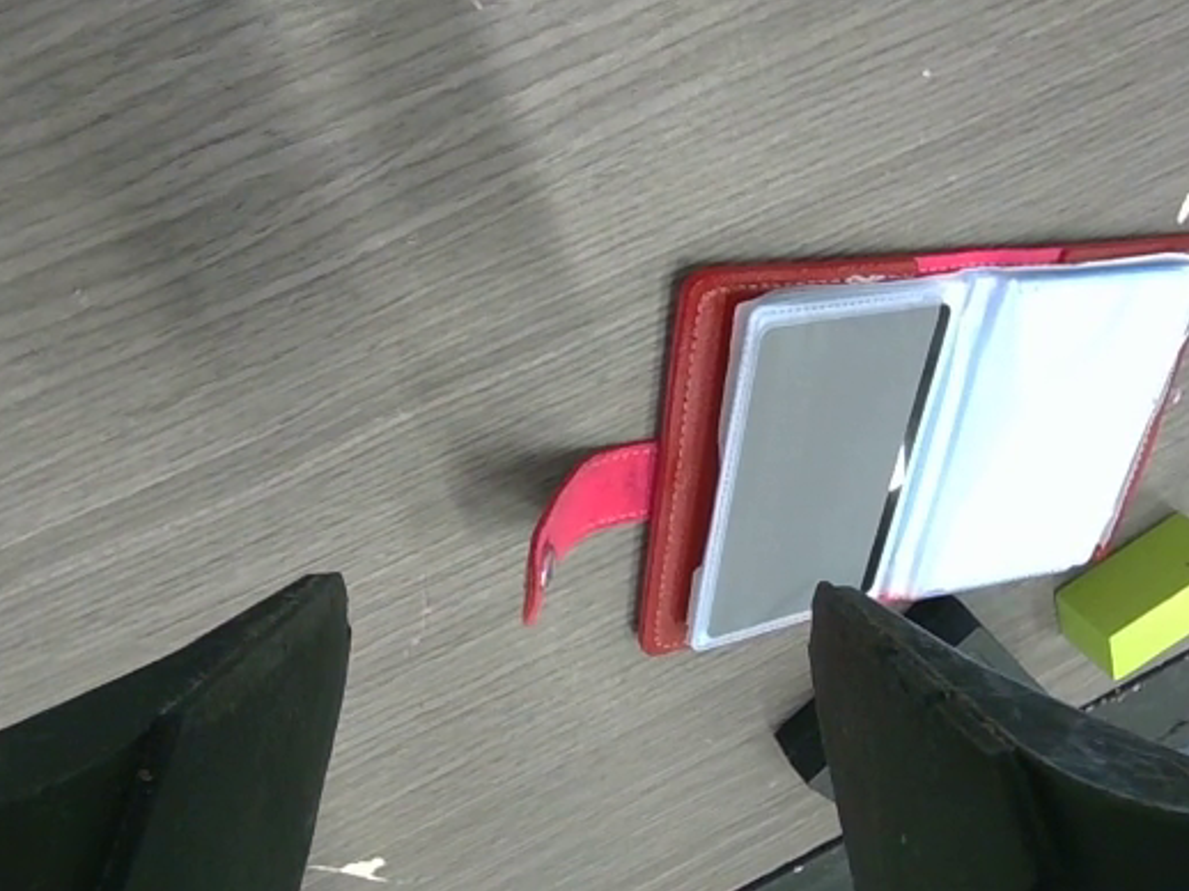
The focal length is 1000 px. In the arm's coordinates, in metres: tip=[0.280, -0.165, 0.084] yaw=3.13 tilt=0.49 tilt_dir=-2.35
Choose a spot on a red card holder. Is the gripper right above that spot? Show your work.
Red card holder: pixel (636, 481)
Going straight down, the gripper lands at: (456, 400)
Offset right in the picture ≈ 0.041 m
Offset up in the picture ≈ -0.027 m
Picture right, in the arm's axes = (cos(yaw), sin(yaw)) = (cos(3.13), sin(3.13)) = (-1.000, 0.012)
Picture up, in the arm's axes = (-sin(yaw), cos(yaw)) = (-0.012, -1.000)
Move = offset right · picture right + offset up · picture up = 0.041 · (-1.000, 0.012) + (-0.027) · (-0.012, -1.000) = (-0.041, 0.027) m
New position = tip + move = (0.280, -0.165) + (-0.041, 0.027) = (0.239, -0.138) m
Length of the move = √((-0.041)² + 0.027²) = 0.049 m
Lined up (within 0.02 m)? 0.049 ≥ 0.02, so no
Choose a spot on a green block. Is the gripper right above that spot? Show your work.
Green block: pixel (1137, 605)
Going straight down, the gripper lands at: (456, 400)
Offset right in the picture ≈ 0.205 m
Offset up in the picture ≈ -0.097 m
Picture right, in the arm's axes = (cos(yaw), sin(yaw)) = (cos(3.13), sin(3.13)) = (-1.000, 0.012)
Picture up, in the arm's axes = (-sin(yaw), cos(yaw)) = (-0.012, -1.000)
Move = offset right · picture right + offset up · picture up = 0.205 · (-1.000, 0.012) + (-0.097) · (-0.012, -1.000) = (-0.204, 0.099) m
New position = tip + move = (0.280, -0.165) + (-0.204, 0.099) = (0.076, -0.066) m
Length of the move = √((-0.204)² + 0.099²) = 0.227 m
Lined up (within 0.02 m)? 0.227 ≥ 0.02, so no
